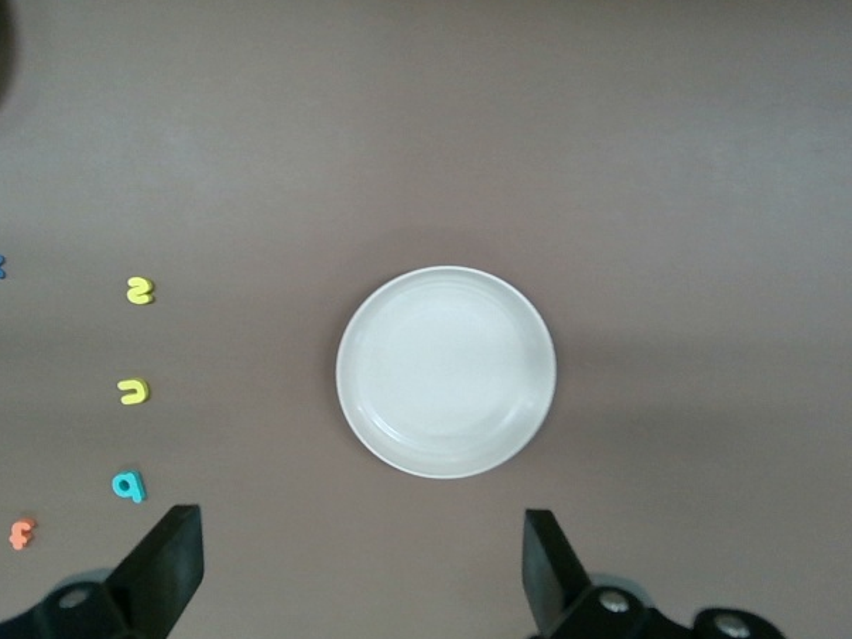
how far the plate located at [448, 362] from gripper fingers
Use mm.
around 354 mm
